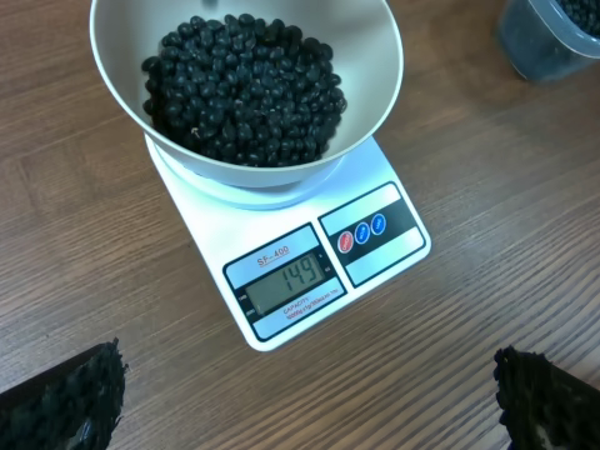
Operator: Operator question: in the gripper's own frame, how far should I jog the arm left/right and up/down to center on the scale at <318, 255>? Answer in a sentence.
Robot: You'd move 0.3 centimetres left and 6.7 centimetres down.
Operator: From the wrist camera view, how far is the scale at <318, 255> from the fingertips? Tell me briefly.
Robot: Estimated at 18.1 centimetres.
